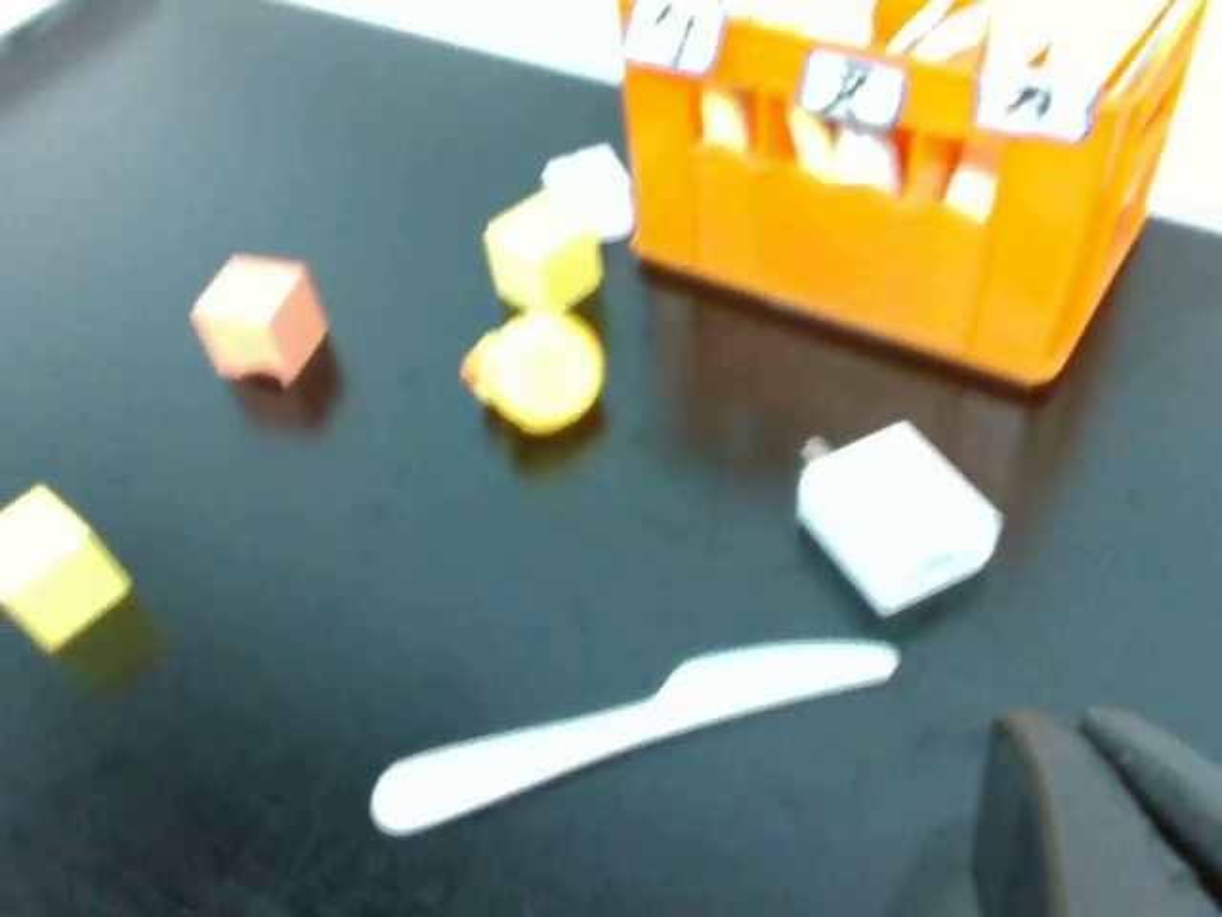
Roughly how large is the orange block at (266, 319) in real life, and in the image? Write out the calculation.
Physical span ≈ 5.8 cm
Endpoints: (194, 310), (328, 328)
Apparent span = √((328 - 194)² + (328 - 310)²) = 135 px
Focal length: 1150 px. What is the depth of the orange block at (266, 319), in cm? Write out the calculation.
Distance = focal length × physical span / apparent span = 1150 × 5.8 / 135 = 49.4 cm
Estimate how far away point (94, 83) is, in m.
0.68
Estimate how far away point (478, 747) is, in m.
0.38
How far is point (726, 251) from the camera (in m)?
0.51
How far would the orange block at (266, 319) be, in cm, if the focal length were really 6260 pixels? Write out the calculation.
Distance = focal length × physical span / apparent span = 6260 × 5.8 / 135 = 268.9 cm
